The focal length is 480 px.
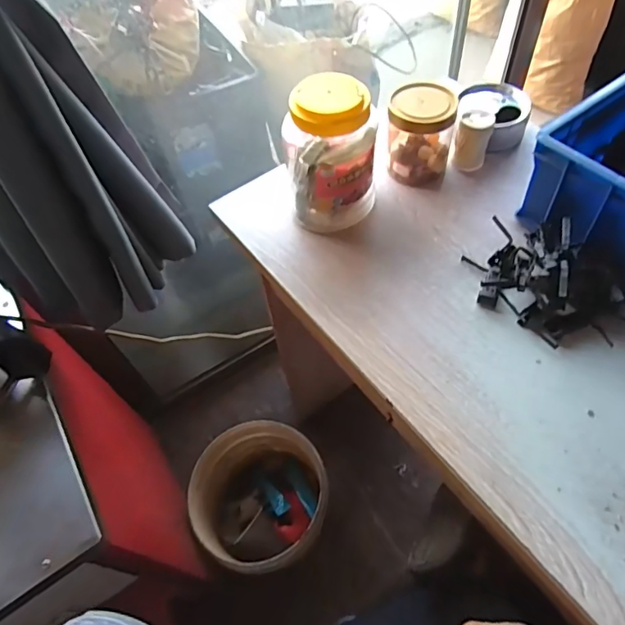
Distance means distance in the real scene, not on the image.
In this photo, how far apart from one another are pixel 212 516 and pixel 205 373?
0.38m

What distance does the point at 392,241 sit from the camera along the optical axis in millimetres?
603

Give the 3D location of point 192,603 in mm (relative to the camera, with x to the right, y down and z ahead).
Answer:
(-218, 532, 947)

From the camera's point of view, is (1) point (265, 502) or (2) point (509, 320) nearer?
(2) point (509, 320)

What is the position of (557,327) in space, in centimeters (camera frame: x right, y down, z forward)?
(25.9, 1.3, 50.2)

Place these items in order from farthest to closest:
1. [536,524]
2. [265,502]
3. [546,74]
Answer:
1. [546,74]
2. [265,502]
3. [536,524]

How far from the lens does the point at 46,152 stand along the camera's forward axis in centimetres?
50.6

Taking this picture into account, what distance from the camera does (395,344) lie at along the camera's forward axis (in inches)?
20.36

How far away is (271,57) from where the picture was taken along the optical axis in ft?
3.57

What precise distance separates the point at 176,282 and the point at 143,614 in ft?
2.41

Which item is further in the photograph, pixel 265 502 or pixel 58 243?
pixel 265 502

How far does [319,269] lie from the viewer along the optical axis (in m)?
0.58

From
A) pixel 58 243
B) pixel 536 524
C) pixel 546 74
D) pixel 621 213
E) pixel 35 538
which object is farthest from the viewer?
pixel 546 74

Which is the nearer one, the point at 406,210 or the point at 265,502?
the point at 406,210

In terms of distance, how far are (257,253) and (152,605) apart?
694mm

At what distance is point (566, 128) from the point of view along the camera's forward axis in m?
0.51

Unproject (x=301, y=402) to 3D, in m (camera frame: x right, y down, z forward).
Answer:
(-0.021, 0.200, 1.121)

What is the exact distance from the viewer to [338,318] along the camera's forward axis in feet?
1.78

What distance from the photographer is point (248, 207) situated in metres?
0.64

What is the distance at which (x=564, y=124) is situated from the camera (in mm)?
500

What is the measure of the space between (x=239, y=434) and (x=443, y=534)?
0.55m

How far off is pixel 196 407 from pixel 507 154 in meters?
1.00

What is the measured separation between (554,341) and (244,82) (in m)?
0.94
